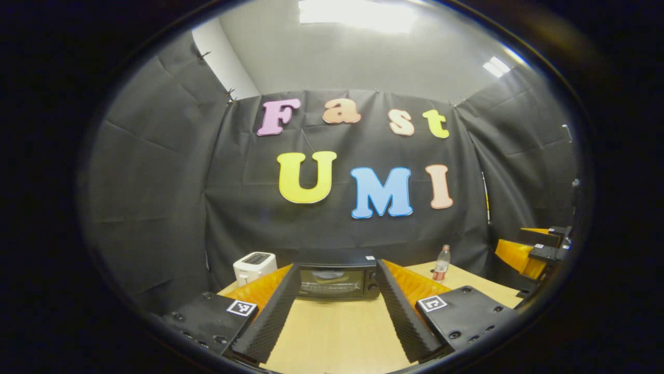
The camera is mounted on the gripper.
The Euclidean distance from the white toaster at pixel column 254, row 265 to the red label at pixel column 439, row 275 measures 82.5 centimetres.
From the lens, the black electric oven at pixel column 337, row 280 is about 54.4 centimetres away.
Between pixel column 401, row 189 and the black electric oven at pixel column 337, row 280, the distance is 68.5 centimetres.
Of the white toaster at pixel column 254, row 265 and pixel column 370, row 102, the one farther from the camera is pixel column 370, row 102.
